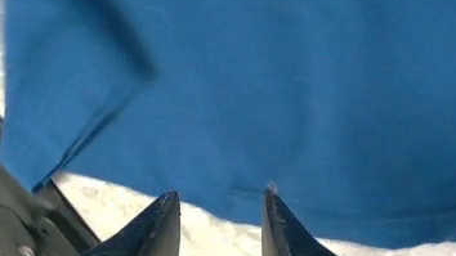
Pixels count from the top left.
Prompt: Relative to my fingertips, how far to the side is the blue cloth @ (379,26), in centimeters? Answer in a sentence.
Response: Measured sideways from the fingers, the position of the blue cloth @ (379,26) is 5.8 centimeters to the right.

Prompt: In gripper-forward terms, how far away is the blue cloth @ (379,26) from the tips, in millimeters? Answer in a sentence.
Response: The remaining forward travel before the fingers are even with the blue cloth @ (379,26) is 73 millimeters.

